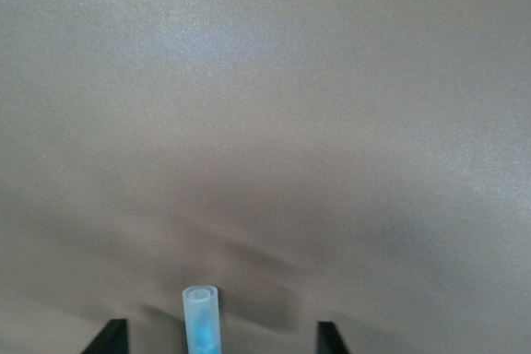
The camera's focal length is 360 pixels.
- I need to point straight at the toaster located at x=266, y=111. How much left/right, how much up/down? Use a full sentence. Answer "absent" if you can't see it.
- absent
- Point to a blue marker, then give the depth in meters. Answer "absent" if you can't see it.
- x=203, y=326, 0.159m
